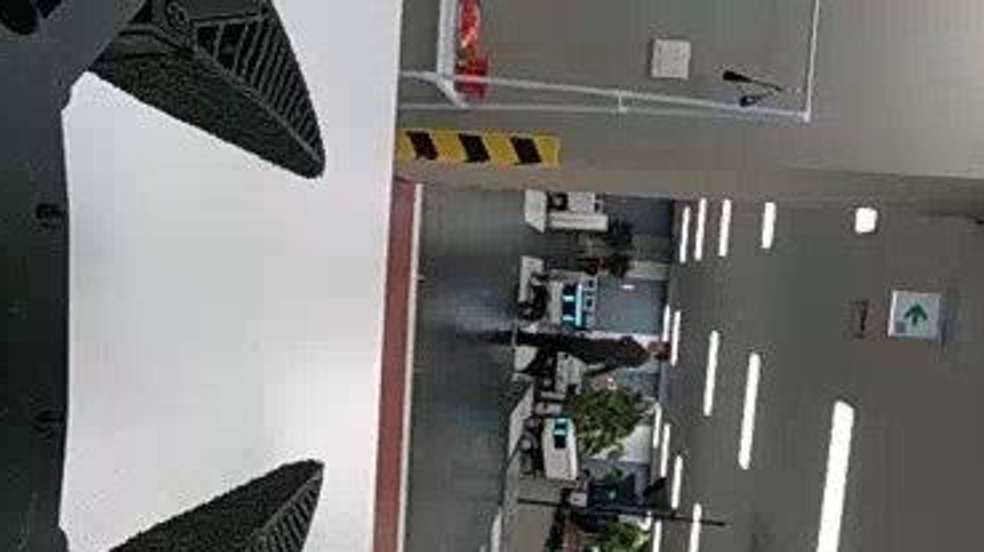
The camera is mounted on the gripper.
* **object width the sign at 916,305:** 0.22 meters.
* **the sign at 916,305 distance from lens:** 2.81 meters.
